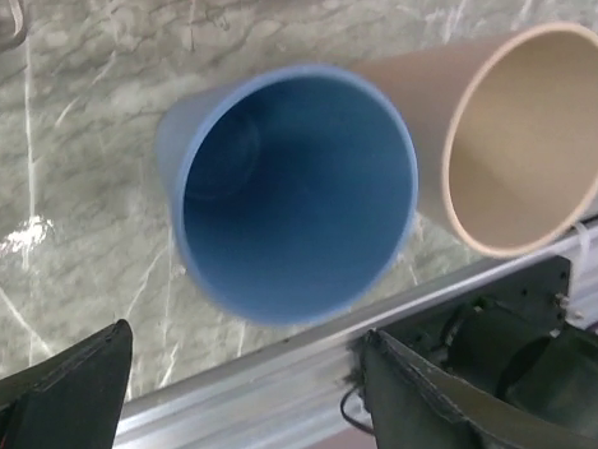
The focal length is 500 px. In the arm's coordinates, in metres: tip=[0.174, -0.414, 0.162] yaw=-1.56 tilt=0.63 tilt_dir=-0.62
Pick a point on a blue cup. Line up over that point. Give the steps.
Blue cup: pixel (296, 211)
Where the gripper would land: (225, 309)
Error right in the picture ≈ 0.054 m
Error up in the picture ≈ 0.014 m
Picture right, in the arm's axes = (cos(yaw), sin(yaw)) = (cos(-1.56), sin(-1.56)) = (0.011, -1.000)
Picture up, in the arm's axes = (-sin(yaw), cos(yaw)) = (1.000, 0.011)
Move = error right × picture right + error up × picture up = 0.054 × (0.011, -1.000) + 0.014 × (1.000, 0.011) = (0.015, -0.054) m
Target = tip + move = (0.174, -0.414) + (0.015, -0.054) = (0.189, -0.468) m
Distance to move = √(0.015² + (-0.054)²) = 0.056 m
Already lined up (within 0.02 m)? 0.056 ≥ 0.02, so no
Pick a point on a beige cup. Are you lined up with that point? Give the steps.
Beige cup: pixel (532, 134)
Where the gripper would land: (225, 309)
Error right in the picture ≈ 0.161 m
Error up in the picture ≈ 0.048 m
Picture right, in the arm's axes = (cos(yaw), sin(yaw)) = (cos(-1.56), sin(-1.56)) = (0.011, -1.000)
Picture up, in the arm's axes = (-sin(yaw), cos(yaw)) = (1.000, 0.011)
Move = error right × picture right + error up × picture up = 0.161 × (0.011, -1.000) + 0.048 × (1.000, 0.011) = (0.050, -0.160) m
Target = tip + move = (0.174, -0.414) + (0.050, -0.160) = (0.224, -0.574) m
Distance to move = √(0.050² + (-0.160)²) = 0.168 m
Lined up (within 0.02 m)? 0.168 ≥ 0.02, so no
